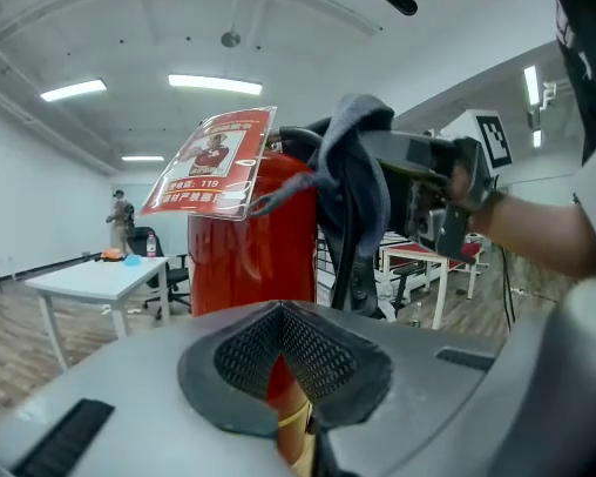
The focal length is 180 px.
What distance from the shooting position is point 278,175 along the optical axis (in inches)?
4.99

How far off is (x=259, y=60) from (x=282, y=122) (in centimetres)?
206.4

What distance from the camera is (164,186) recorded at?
0.364 ft

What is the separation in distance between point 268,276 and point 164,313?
171.4 centimetres

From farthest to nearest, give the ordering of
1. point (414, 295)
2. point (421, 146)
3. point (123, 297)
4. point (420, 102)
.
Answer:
point (414, 295), point (420, 102), point (123, 297), point (421, 146)

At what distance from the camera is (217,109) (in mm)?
3193

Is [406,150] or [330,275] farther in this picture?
[330,275]

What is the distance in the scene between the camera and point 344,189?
152 millimetres

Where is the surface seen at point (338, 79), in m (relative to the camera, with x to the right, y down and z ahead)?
(0.723, -2.515, 2.172)

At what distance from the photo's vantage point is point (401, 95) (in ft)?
4.59

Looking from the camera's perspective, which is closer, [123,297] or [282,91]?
[123,297]

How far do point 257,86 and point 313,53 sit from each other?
1.20 m

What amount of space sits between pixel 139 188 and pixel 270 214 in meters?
6.83

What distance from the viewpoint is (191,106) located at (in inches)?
113.53

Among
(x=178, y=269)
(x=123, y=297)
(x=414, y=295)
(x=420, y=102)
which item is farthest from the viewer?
(x=414, y=295)

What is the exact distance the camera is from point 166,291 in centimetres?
127.3

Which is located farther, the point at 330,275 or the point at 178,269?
the point at 330,275

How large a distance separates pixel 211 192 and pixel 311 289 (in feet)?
0.39

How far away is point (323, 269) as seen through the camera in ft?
11.38

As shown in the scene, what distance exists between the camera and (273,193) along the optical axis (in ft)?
0.41

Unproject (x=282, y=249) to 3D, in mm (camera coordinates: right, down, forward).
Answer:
(-12, 9, 134)

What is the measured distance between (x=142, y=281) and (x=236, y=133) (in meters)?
1.13

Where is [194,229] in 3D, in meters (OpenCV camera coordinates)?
(-0.086, -0.006, 0.132)
